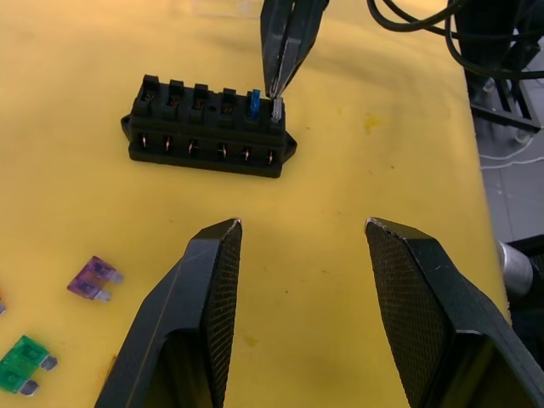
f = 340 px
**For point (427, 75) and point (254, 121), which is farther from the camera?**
Point (427, 75) lies farther out.

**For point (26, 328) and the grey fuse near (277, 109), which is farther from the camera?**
The grey fuse near (277, 109) lies farther out.

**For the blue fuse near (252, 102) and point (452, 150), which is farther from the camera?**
Point (452, 150) lies farther out.

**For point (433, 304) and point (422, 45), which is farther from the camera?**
Point (422, 45) lies farther out.

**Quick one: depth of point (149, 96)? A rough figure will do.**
I'd estimate 193 mm.

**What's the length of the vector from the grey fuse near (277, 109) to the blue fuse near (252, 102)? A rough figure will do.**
15 mm or so.

